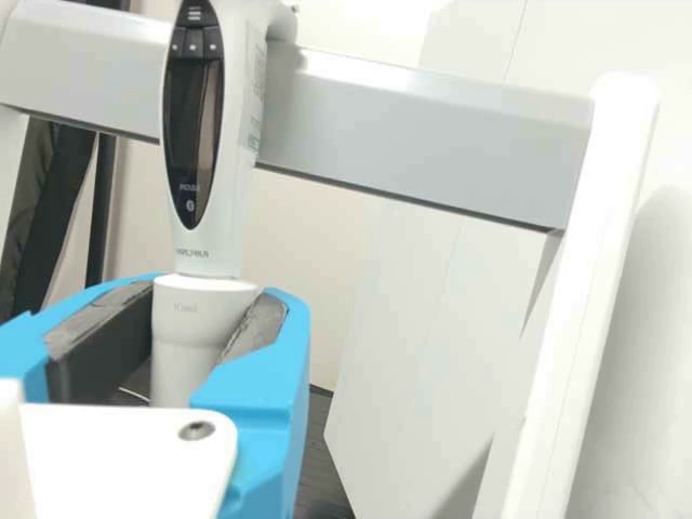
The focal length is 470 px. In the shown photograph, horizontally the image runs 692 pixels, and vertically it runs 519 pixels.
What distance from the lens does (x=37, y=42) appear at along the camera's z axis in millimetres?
207

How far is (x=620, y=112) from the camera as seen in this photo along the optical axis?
0.168 meters

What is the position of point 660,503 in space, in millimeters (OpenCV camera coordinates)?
(119, 94, 183)

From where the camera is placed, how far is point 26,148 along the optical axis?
103.4 centimetres

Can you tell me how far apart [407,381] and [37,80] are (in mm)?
294

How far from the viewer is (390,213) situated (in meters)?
0.450

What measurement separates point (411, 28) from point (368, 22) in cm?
8.5

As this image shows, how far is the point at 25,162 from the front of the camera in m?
1.042

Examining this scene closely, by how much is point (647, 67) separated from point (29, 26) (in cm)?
27.4

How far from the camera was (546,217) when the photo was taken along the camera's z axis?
0.174 meters

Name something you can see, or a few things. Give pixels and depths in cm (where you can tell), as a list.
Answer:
- crossbar (433,133): 18.0 cm
- pipette (228,243)

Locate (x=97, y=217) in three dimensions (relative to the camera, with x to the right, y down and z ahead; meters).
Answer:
(-0.556, -0.091, 1.049)

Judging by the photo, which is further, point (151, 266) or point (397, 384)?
point (151, 266)

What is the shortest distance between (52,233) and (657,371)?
47.13 inches

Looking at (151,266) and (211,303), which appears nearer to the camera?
(211,303)

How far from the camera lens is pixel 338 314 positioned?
0.992m

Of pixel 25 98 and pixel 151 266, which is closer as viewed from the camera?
pixel 25 98

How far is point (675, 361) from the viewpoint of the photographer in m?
0.186
